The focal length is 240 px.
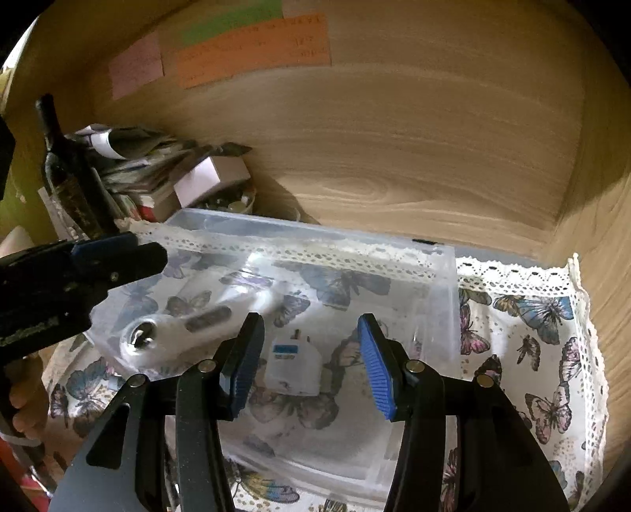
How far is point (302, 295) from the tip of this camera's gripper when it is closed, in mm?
100

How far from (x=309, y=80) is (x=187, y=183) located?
0.183 m

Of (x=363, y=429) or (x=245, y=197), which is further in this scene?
(x=245, y=197)

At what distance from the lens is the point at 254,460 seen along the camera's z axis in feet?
0.399

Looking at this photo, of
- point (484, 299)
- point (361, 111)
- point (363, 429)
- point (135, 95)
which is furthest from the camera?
point (135, 95)

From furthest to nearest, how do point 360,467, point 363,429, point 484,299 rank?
1. point 484,299
2. point 363,429
3. point 360,467

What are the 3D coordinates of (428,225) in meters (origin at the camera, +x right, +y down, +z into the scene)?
(0.152, -0.047, 0.284)

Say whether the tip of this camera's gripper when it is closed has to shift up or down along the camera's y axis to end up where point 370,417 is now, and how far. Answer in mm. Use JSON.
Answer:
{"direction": "down", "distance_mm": 72}

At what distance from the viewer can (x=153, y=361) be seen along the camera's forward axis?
0.150m

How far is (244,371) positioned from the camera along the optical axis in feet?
0.265

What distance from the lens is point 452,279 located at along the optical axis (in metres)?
0.135

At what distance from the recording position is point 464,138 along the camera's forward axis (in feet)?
0.652

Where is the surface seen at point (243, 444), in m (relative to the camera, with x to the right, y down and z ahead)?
(-0.046, 0.127, 0.130)

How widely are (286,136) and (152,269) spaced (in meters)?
0.220

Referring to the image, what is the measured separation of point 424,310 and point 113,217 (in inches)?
15.45

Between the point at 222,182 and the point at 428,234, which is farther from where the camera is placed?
the point at 428,234

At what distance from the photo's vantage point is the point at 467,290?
0.210 metres

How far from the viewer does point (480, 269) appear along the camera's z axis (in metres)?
0.213

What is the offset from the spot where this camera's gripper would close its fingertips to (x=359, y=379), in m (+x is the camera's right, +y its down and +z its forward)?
(0.036, 0.051, 0.034)

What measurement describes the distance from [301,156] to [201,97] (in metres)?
0.162

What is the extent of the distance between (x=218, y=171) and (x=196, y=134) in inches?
4.30

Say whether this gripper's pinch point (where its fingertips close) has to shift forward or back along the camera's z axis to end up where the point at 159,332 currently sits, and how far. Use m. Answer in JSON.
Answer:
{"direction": "forward", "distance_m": 0.031}

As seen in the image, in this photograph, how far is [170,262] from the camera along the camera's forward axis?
0.267 meters

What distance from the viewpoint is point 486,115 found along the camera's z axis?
170 mm

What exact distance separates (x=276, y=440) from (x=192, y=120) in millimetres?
376

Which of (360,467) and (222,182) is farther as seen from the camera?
(222,182)

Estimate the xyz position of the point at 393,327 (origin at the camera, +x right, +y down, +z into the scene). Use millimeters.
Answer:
(71, 56, 194)
